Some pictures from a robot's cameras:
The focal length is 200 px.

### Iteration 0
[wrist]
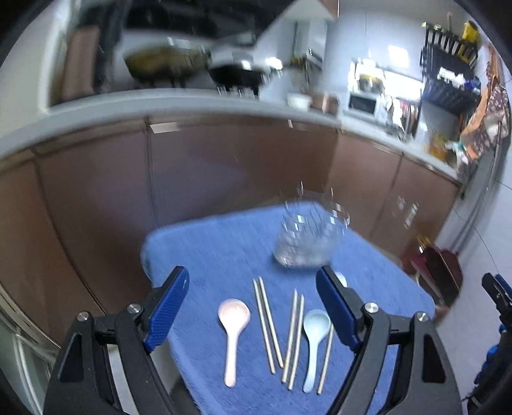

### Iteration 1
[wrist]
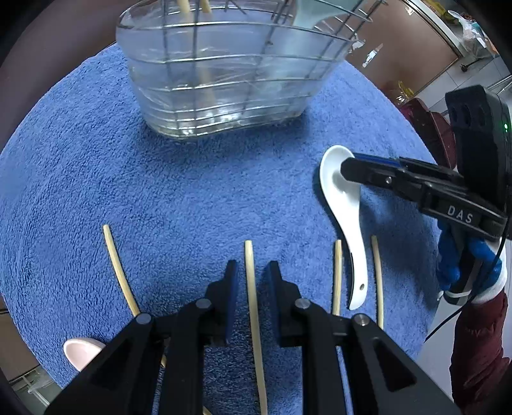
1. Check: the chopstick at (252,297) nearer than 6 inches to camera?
yes
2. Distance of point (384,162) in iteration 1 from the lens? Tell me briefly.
Looks like 5.0 inches.
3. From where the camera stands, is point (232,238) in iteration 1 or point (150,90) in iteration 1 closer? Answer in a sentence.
That would be point (150,90) in iteration 1.
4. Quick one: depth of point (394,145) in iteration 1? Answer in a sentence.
Its depth is about 7.6 inches.
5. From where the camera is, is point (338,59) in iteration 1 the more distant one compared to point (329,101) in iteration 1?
no
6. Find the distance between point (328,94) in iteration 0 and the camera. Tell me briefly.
Around 51.1 inches.
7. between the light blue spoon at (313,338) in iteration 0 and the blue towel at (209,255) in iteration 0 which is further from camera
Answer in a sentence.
The blue towel is more distant.
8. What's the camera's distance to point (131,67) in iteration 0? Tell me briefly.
Looks like 16.4 inches.
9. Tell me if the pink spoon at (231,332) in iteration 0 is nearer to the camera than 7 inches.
no
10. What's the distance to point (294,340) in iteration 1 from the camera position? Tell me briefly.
Maybe 2.5 inches.
